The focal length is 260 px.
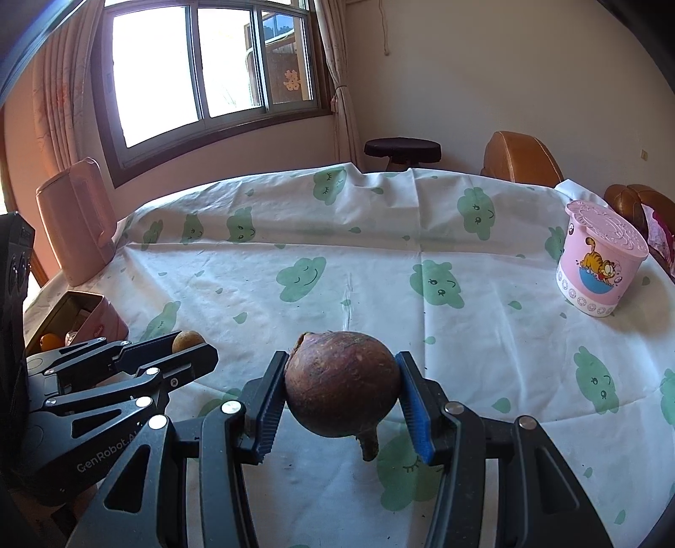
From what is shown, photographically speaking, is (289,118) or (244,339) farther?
(289,118)

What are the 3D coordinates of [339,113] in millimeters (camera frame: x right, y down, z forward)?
(-9, -1498, 1824)

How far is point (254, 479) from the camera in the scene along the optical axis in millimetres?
108

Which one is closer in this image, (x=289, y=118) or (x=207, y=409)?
(x=207, y=409)

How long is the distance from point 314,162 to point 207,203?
1.812 metres

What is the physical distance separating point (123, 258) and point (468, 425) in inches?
19.74

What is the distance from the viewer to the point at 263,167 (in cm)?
149.8

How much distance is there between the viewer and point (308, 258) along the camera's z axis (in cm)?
26.6

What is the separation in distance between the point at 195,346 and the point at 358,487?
119mm

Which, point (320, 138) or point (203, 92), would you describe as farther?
point (320, 138)

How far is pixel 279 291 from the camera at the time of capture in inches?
9.03

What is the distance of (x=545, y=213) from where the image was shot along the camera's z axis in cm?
23.1

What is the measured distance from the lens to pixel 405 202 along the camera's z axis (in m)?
0.265

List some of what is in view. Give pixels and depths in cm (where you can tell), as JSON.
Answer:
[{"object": "round purple-brown fruit", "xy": [342, 385], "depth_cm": 8.6}, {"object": "lidded pink cartoon cup", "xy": [599, 261]}]

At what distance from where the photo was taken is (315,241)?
0.284 meters

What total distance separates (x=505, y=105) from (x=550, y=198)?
2.079 meters

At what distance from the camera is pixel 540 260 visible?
0.739ft

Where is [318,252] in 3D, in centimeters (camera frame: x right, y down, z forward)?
(-2.3, -4.0, 27.2)
